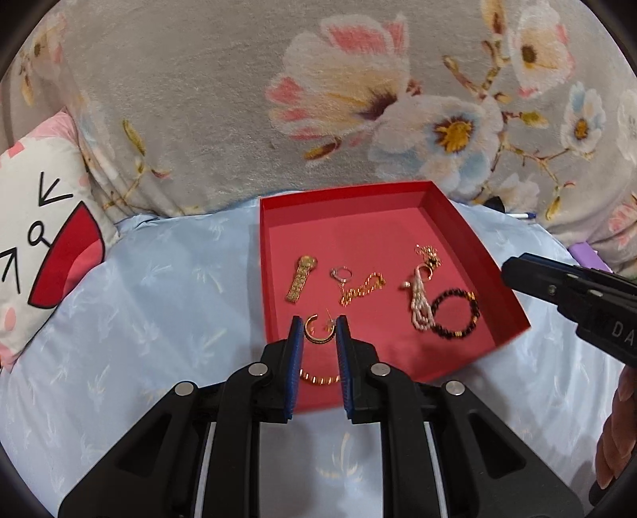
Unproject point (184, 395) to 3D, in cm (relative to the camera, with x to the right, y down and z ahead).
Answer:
(-4.4, 4.5, 6.2)

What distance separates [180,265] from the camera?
28.2cm

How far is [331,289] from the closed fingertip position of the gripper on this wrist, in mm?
131

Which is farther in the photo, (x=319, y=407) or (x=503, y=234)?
(x=503, y=234)

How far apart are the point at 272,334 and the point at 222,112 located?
27.7 cm

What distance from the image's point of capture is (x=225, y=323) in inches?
9.30

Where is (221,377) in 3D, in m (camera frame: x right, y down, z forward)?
(-0.090, 0.110, 0.196)

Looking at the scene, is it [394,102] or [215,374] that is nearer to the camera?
[215,374]

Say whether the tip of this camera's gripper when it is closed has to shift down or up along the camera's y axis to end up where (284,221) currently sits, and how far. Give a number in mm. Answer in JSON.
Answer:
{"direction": "up", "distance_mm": 85}

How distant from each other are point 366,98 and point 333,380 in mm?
319

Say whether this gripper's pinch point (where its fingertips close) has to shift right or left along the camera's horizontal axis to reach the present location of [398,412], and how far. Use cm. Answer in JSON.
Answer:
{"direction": "right", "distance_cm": 2.3}

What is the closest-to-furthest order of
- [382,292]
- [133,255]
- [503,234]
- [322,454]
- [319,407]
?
[322,454] → [319,407] → [382,292] → [133,255] → [503,234]

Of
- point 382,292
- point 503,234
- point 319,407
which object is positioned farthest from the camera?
point 503,234

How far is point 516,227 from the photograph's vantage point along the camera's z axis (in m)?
0.326

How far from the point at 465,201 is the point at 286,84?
36.5 centimetres

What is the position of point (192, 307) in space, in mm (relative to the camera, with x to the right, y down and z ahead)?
(-142, 54, 245)

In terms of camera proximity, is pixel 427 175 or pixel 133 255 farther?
pixel 427 175

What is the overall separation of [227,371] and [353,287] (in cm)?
15.6

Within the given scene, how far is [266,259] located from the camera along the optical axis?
0.863ft

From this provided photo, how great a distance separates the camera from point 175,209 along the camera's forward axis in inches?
14.84

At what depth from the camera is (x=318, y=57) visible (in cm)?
21.2

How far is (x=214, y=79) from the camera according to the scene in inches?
8.73

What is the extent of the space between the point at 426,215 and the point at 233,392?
0.345 meters

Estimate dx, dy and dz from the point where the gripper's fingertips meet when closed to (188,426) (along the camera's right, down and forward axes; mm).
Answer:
(-38, 15, -78)

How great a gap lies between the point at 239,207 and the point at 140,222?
20.1 centimetres

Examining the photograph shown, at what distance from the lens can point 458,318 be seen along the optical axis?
231 millimetres

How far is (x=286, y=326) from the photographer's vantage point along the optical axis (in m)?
0.233
